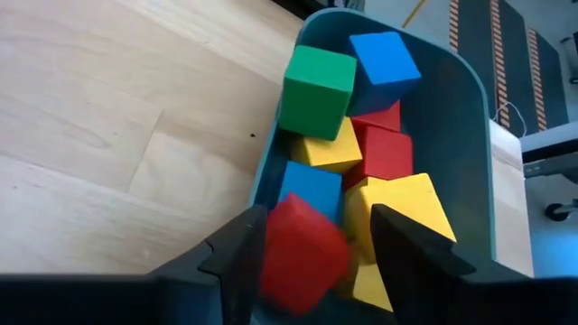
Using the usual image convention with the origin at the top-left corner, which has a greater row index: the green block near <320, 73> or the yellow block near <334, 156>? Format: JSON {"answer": "the yellow block"}
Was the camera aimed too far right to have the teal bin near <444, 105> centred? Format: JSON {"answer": "no"}
